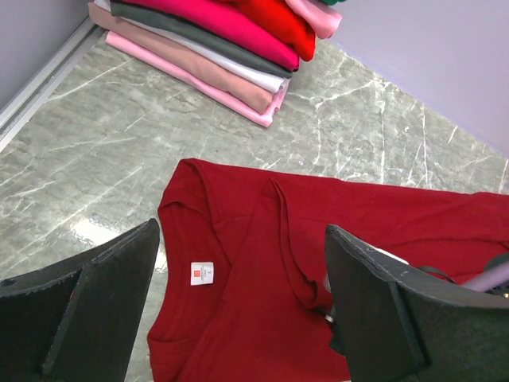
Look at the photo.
For horizontal centring in the image, the fabric @ (115, 40) has to move to the right.
In this picture, the fabric @ (115, 40) is positioned, with respect to the dark red t-shirt @ (248, 326), to the left.
The white label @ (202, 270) is out of line with the gripper, and to fix that it must be moved in the image to the right.
Toward the fabric @ (115, 40), the white label must move in the image in this vertical direction: up.
The fabric @ (115, 40) is the target; the vertical direction the dark red t-shirt @ (248, 326) needs to travel in the image is up.
